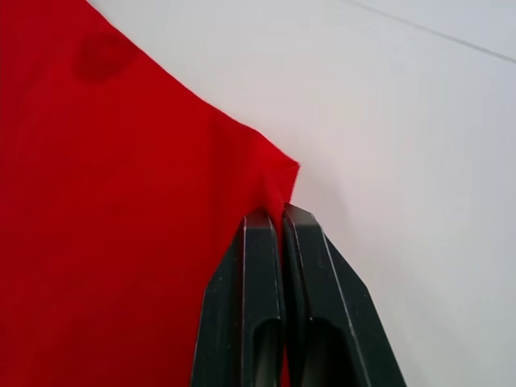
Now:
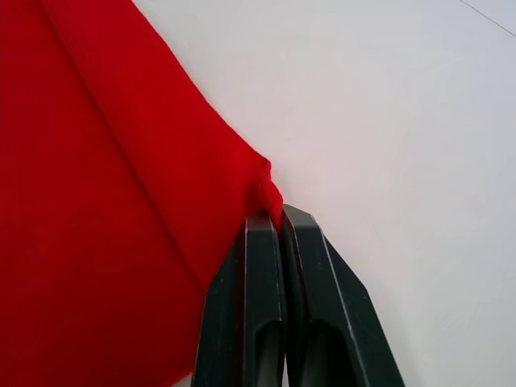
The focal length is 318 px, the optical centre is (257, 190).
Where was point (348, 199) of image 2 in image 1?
hidden
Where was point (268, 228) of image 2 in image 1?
on the gripper
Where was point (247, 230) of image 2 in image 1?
on the gripper
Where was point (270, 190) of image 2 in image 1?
on the gripper
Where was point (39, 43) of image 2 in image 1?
out of view
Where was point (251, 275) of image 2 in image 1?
on the gripper
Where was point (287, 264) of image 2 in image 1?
on the gripper
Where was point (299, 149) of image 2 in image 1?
hidden
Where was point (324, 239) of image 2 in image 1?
on the gripper
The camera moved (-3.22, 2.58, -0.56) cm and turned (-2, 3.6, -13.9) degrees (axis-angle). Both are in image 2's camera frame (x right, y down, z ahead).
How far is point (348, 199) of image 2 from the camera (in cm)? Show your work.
Match in image 1: hidden, so can't triangulate
Estimated depth ≈ 11.9 cm
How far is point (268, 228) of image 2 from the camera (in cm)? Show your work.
Match in image 1: it moves with the camera, so can't triangulate
Estimated depth ≈ 7.3 cm
